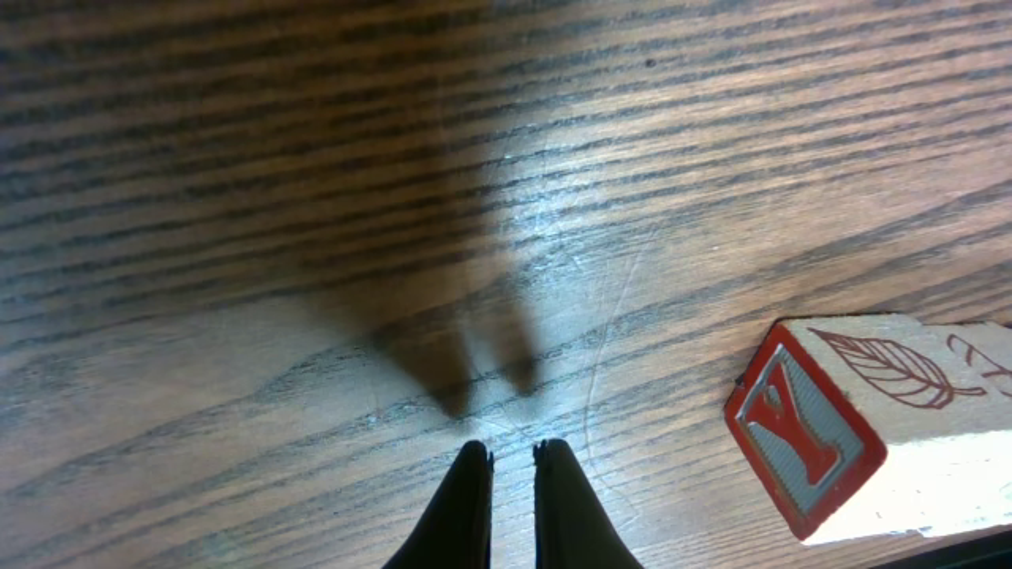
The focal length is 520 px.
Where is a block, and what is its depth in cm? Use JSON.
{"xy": [870, 421], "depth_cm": 7.9}
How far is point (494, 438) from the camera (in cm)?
10.5
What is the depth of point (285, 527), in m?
0.112
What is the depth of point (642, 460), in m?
0.122
